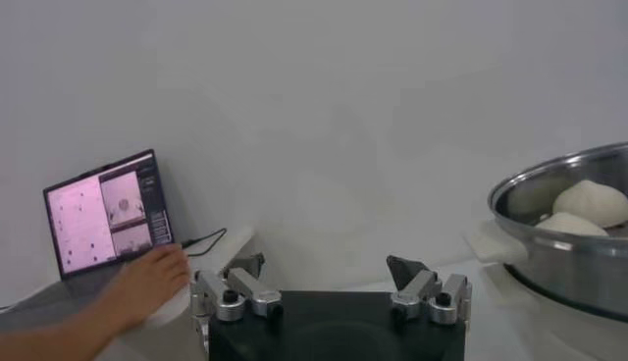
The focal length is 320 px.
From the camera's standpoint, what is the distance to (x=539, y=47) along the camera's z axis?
23.27 inches

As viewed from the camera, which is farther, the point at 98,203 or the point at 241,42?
the point at 98,203

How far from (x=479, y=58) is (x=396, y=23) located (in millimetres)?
173

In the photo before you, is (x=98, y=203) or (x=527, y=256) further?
(x=98, y=203)

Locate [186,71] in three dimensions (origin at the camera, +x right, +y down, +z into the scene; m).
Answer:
(-0.297, -0.256, 0.742)

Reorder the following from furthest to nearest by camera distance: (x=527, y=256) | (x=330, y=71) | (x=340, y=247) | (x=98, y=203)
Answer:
(x=98, y=203), (x=340, y=247), (x=330, y=71), (x=527, y=256)

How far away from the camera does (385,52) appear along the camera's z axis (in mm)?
649

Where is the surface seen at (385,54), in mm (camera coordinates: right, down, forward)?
(141, -257, 650)

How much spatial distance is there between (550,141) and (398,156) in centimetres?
28.8

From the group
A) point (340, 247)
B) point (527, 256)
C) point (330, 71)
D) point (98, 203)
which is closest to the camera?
point (527, 256)

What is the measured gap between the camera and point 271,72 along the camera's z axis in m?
0.70

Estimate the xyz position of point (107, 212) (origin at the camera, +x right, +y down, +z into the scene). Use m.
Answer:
(-0.522, 0.076, 0.803)

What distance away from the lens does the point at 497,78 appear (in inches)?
24.28

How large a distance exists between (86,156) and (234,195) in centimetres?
41.9

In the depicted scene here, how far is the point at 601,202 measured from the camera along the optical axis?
390 mm

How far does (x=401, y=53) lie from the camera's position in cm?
64.3

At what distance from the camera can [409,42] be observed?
2.087 feet

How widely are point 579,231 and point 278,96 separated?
1.876 ft

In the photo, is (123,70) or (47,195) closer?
(123,70)

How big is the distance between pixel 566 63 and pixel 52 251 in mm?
1318

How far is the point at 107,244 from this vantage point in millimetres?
804

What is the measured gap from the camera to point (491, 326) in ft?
1.63

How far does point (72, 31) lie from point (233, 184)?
547 millimetres
